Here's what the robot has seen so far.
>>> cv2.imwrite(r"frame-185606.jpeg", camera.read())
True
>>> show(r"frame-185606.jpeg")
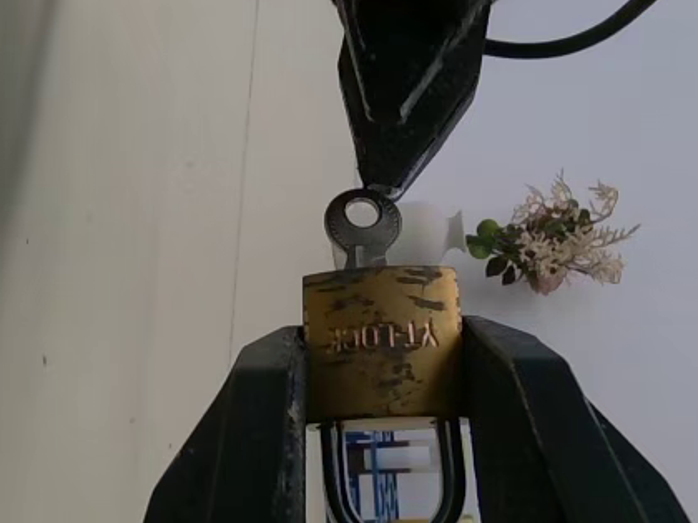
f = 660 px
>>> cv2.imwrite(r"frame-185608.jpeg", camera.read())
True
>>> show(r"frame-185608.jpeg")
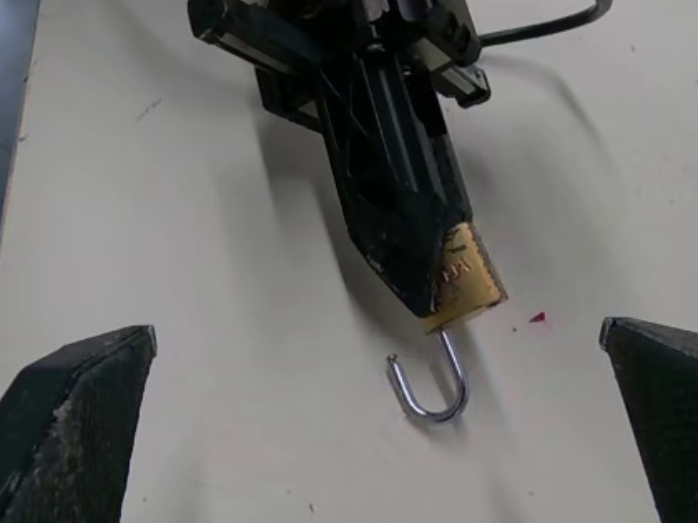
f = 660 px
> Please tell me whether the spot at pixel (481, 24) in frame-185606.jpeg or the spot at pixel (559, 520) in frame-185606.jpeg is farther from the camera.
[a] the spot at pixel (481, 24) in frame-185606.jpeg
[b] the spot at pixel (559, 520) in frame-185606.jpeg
a
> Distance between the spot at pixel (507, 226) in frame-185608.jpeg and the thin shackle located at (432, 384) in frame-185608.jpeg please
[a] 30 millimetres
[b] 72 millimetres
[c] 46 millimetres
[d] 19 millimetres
b
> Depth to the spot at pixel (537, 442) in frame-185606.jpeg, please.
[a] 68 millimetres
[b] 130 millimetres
a
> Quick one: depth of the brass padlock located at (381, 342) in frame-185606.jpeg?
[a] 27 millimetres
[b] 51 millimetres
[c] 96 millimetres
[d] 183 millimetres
c
